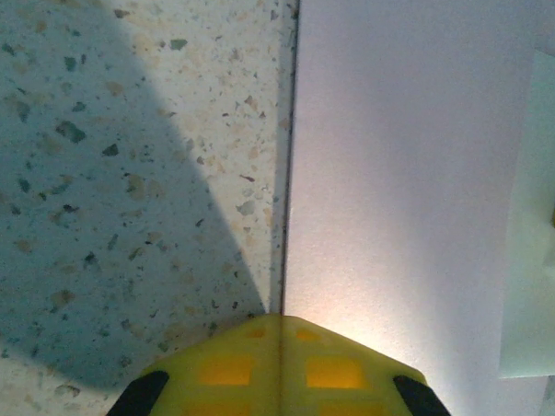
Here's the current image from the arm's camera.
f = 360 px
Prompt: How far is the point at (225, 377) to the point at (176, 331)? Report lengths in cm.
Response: around 1.6 cm

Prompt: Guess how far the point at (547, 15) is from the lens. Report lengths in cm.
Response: around 13.9 cm

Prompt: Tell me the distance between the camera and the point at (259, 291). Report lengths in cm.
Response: around 9.1 cm

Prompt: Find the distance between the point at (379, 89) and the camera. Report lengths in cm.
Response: around 10.2 cm

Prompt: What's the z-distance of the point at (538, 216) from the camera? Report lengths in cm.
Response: around 15.0 cm

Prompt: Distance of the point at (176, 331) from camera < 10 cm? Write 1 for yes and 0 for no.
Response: 1

